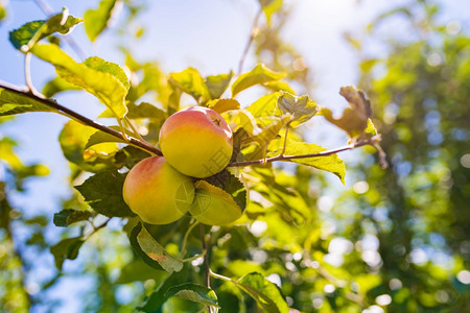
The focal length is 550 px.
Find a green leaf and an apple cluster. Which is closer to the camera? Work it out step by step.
Green leaf: at (88, 76), depth ~ 42.4 cm
Apple cluster: at (183, 171), depth ~ 48.6 cm
Comparison: 42.4 < 48.6
Closer: green leaf
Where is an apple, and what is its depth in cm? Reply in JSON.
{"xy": [196, 142], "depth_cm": 47.0}
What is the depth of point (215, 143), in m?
0.475
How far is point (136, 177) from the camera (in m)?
0.486
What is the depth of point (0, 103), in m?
0.456
